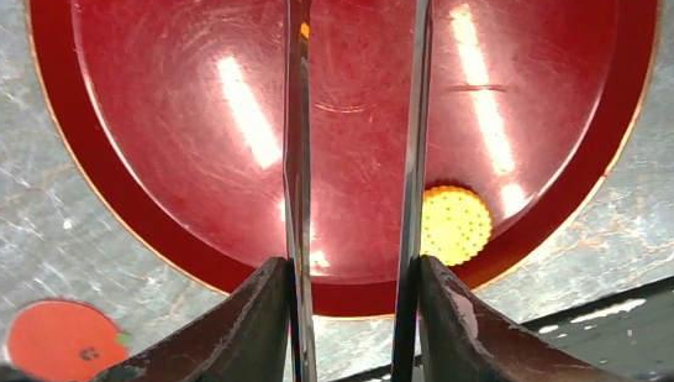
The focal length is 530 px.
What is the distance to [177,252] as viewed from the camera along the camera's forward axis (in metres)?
0.302

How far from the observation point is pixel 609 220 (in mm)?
308

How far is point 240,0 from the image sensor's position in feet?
0.896

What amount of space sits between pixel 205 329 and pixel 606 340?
320mm

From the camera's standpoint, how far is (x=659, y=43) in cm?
27.5

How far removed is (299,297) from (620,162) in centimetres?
23.1

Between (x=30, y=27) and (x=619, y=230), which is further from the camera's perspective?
(x=619, y=230)

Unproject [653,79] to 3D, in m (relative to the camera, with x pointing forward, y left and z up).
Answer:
(0.281, -0.171, 0.060)

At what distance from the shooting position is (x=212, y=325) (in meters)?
0.095

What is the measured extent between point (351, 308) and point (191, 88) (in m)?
0.151

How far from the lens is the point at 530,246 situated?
29.1 centimetres

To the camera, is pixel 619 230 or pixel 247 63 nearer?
pixel 247 63

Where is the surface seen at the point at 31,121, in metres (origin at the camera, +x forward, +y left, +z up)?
(0.302, 0.169, 0.038)

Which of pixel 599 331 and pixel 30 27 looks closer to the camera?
pixel 30 27

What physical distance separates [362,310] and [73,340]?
19.2 centimetres

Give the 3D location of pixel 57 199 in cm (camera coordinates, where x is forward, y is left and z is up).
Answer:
(31.7, 16.3, -0.5)

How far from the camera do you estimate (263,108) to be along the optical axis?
29.1 cm

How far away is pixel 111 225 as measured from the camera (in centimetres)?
32.1

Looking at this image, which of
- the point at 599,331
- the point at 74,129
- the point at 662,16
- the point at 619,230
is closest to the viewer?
the point at 662,16

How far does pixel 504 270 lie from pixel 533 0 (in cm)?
14.3

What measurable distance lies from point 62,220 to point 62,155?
0.041 m

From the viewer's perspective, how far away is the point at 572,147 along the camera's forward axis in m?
0.291

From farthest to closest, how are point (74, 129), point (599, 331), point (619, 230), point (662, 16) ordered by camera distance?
point (599, 331), point (619, 230), point (74, 129), point (662, 16)
